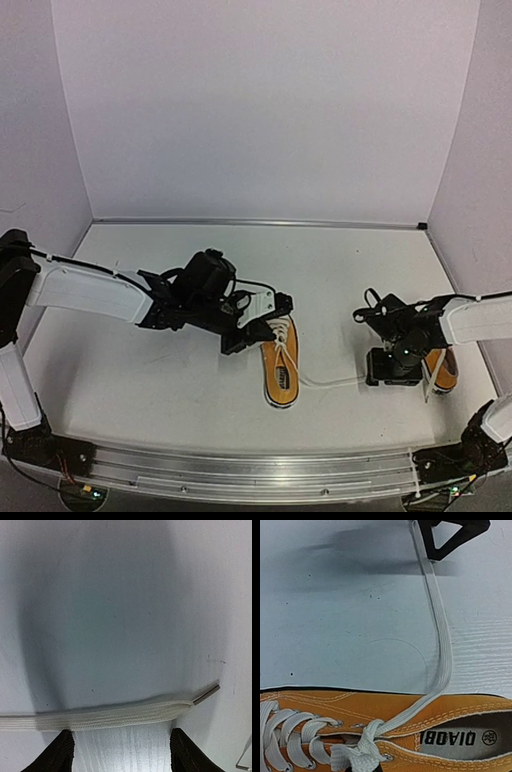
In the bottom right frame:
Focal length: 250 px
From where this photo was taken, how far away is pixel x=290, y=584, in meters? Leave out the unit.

0.266

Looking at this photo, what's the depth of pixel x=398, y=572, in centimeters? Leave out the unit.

26.1

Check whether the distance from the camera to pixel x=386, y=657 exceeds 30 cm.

no

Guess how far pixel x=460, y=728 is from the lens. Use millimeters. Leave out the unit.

172

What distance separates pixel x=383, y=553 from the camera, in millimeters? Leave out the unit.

274

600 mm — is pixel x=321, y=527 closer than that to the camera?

yes

